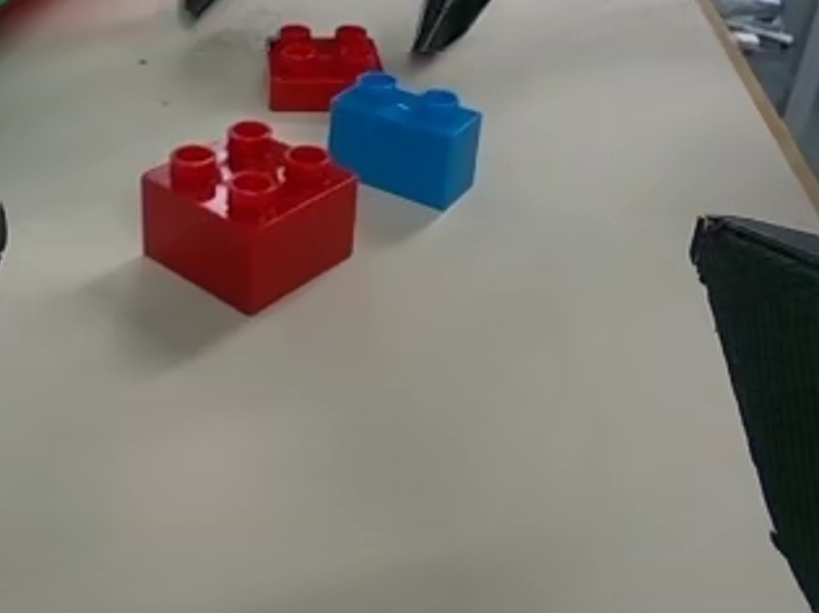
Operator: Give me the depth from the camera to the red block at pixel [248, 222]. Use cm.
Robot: Somewhere near 19.9 cm.
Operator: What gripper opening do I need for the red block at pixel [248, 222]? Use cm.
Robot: I'd put it at 4.1 cm.
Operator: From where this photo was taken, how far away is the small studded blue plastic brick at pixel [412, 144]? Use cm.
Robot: It's 24.0 cm away.
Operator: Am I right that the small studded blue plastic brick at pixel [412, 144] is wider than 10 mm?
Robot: Yes.
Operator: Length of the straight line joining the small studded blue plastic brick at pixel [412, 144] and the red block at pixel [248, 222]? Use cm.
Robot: Roughly 5.8 cm in a straight line.
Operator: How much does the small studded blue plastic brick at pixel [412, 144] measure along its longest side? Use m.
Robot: Estimated 0.036 m.
